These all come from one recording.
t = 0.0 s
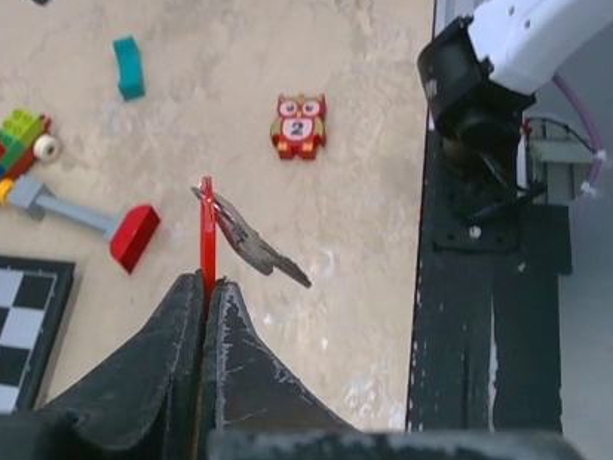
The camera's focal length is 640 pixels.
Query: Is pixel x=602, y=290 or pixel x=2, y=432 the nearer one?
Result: Pixel x=2, y=432
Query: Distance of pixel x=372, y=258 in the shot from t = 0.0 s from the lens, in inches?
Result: 23.2 inches
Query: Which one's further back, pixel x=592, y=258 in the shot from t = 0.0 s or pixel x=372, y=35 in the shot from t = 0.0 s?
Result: Pixel x=372, y=35 in the shot from t = 0.0 s
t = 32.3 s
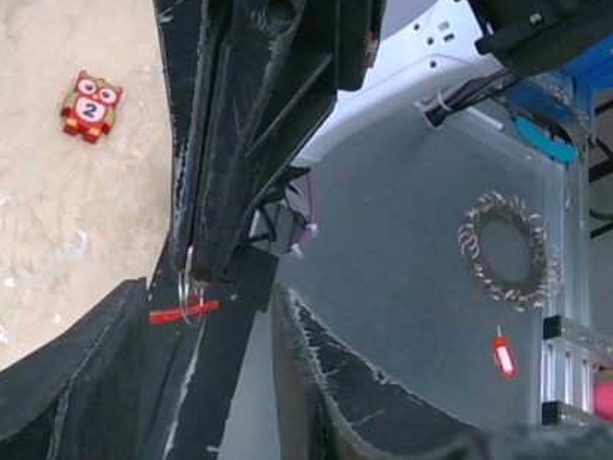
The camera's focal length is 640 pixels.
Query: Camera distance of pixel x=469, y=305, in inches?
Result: 32.6 inches
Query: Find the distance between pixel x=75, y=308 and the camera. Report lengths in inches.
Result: 23.1 inches
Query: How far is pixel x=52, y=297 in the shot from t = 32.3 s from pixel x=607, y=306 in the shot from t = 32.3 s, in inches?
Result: 85.6 inches
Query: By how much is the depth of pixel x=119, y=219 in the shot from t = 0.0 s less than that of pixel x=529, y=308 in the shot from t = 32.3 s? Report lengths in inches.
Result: 10.9 inches
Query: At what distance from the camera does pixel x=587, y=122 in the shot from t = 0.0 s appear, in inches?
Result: 24.3 inches
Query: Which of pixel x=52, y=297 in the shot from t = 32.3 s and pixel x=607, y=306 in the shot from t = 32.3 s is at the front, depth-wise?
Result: Pixel x=52, y=297 in the shot from t = 32.3 s
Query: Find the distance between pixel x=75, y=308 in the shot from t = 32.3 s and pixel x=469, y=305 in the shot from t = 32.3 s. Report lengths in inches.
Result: 19.1 inches
